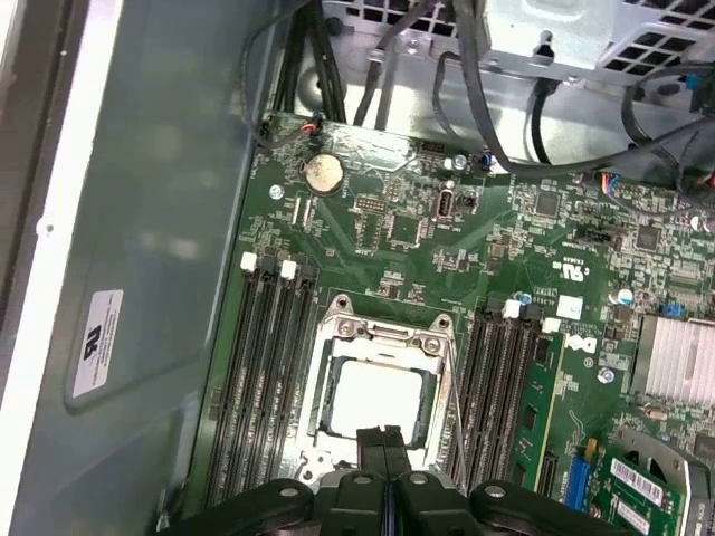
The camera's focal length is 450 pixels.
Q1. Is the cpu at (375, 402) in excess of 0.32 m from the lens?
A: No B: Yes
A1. A: No

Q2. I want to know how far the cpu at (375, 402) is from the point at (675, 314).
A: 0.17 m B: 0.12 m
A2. A: 0.17 m

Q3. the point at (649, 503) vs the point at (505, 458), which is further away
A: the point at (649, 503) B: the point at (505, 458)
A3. B: the point at (505, 458)

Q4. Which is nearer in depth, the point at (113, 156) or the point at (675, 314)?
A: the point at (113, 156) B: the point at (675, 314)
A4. A: the point at (113, 156)

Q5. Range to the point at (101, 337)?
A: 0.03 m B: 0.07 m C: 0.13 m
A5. C: 0.13 m

